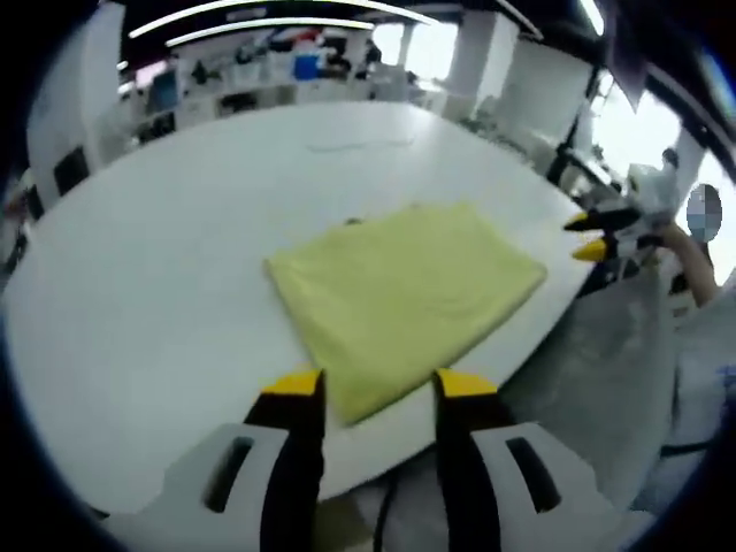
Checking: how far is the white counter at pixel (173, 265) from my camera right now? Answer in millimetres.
~251 mm.
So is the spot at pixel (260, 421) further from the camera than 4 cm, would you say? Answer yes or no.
Yes.
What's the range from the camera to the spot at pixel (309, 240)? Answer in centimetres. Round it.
~32 cm.
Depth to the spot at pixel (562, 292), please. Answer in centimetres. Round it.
~32 cm.
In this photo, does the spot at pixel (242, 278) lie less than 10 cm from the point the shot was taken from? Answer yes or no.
No.
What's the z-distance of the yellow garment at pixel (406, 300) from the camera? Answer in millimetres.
~274 mm.
